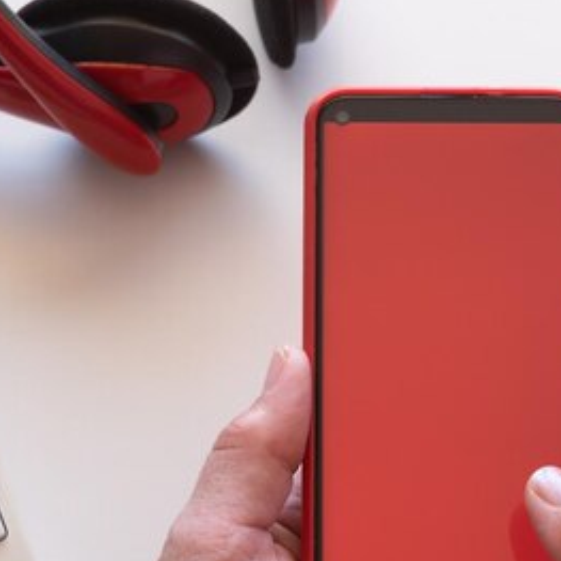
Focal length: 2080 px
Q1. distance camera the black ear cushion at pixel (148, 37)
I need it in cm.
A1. Roughly 64.8 centimetres.

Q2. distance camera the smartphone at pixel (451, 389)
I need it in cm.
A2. Roughly 62.3 centimetres.

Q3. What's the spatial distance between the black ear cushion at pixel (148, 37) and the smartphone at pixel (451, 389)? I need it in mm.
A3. Roughly 145 millimetres.

